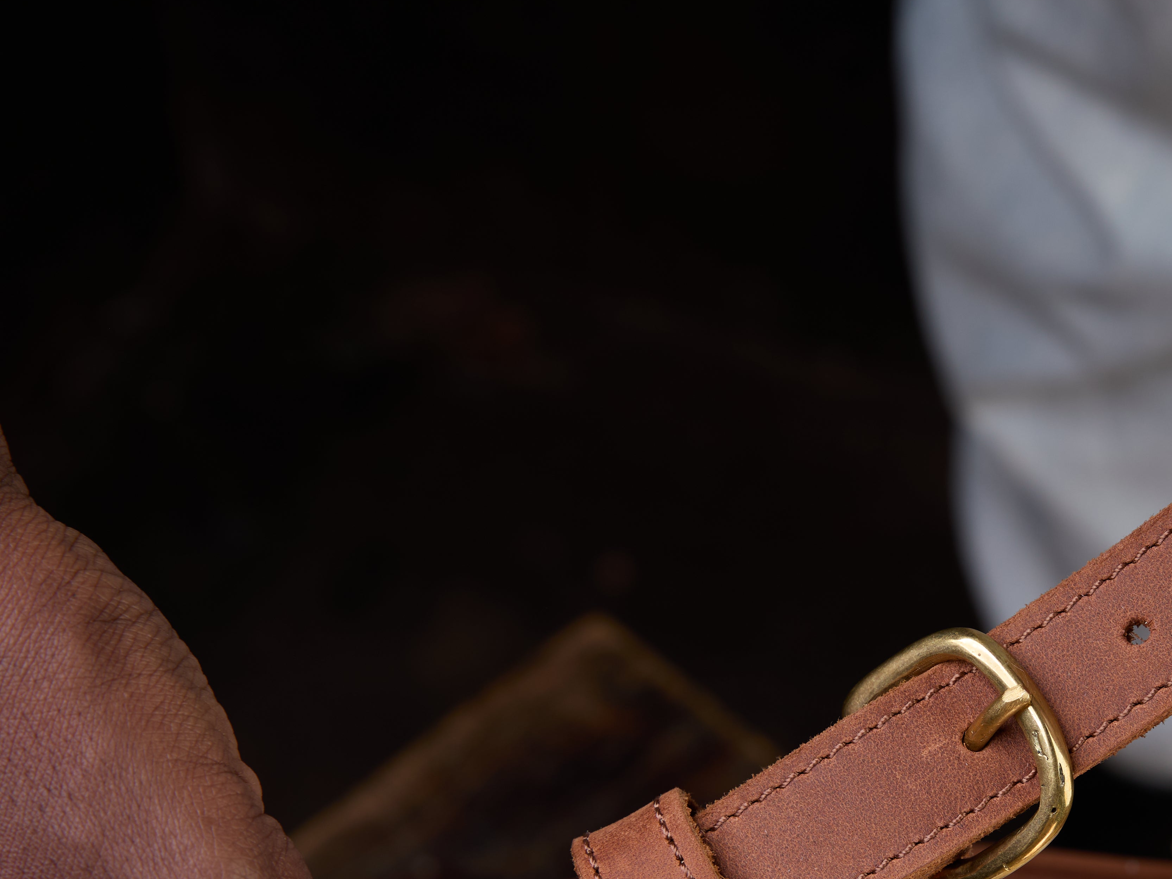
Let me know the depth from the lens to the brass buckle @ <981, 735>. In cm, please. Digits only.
27.4
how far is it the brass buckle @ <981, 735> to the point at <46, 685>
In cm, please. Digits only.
13.2
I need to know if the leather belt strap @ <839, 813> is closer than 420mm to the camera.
yes
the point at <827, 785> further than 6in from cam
yes
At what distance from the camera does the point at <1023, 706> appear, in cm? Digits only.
26.9
